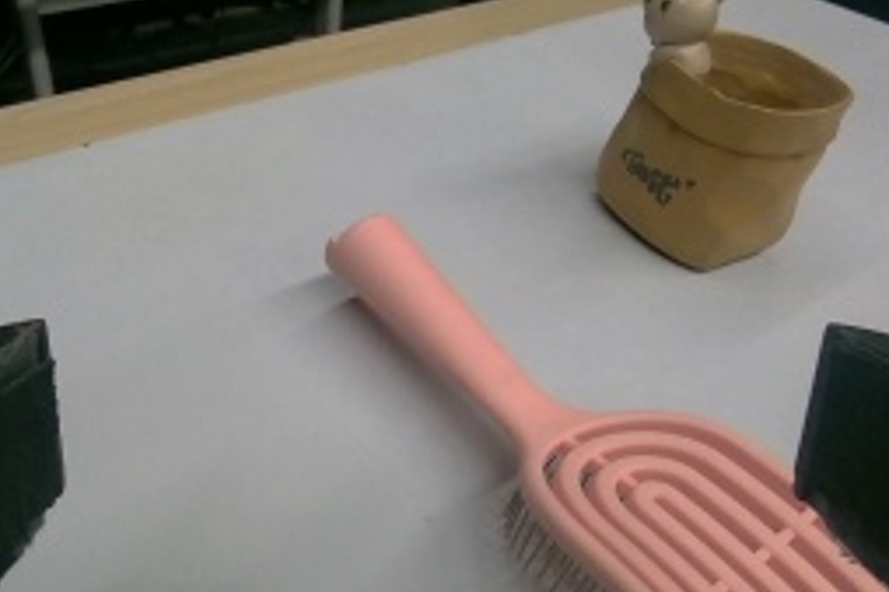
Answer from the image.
<question>To grasp the small tan round holder, what opening width is needed? [m] Format: JSON</question>
<answer>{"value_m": 0.074}</answer>
<question>From this vantage point, how far off is the pink handle? [m] Format: JSON</question>
<answer>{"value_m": 0.265}</answer>
<question>Which one's further back, the small tan round holder or the hairbrush located at (691, 569)? Format: JSON</question>
<answer>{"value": "small tan round holder"}</answer>
